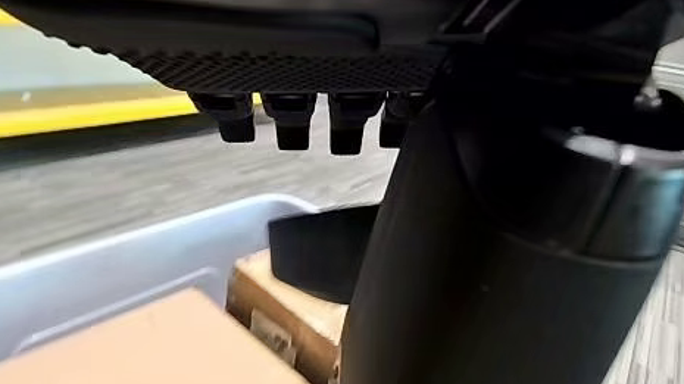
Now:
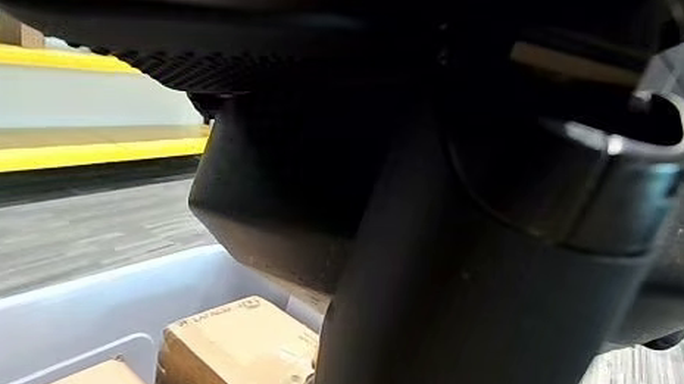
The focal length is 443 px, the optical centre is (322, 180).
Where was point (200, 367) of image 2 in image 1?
[263, 295]
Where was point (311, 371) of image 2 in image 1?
hidden
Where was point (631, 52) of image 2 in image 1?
on the gripper
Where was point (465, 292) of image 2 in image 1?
on the gripper
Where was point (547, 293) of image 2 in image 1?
on the gripper
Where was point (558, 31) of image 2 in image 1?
on the gripper
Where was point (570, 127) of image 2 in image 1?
on the gripper
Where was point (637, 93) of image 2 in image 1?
on the gripper
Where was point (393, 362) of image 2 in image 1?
on the gripper
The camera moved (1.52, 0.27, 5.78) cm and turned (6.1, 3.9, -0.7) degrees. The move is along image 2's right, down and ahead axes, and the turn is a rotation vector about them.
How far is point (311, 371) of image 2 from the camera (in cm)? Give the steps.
Same point in image 1: hidden, so can't triangulate
Estimated depth ≈ 43.6 cm
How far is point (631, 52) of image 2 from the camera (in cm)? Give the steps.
Same point in image 1: it moves with the camera, so can't triangulate
Estimated depth ≈ 5.0 cm
